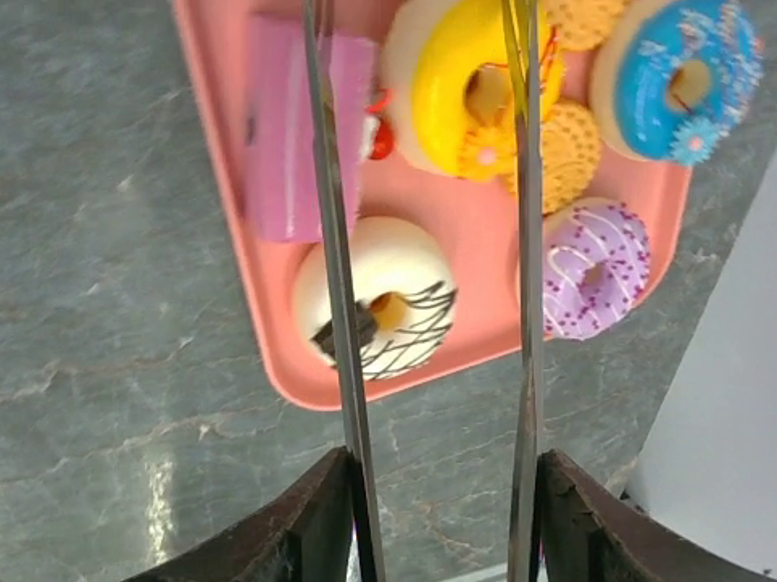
Input: What is the Euclidean distance from the gripper fingertips to the purple donut at <597, 241>? Round it.
Output: about 0.17 m
Input: How far forward is the pink tray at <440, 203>, measured from the fingertips along where the gripper points? Round it.
Output: about 0.15 m
Input: how far ahead of the gripper tips is the pink cake at <282, 207> along its axis
Round it.
Output: about 0.10 m
Input: What is the lateral distance, with direction, from the gripper tips to the blue donut at <711, 31>? Round it.
Output: right 0.11 m
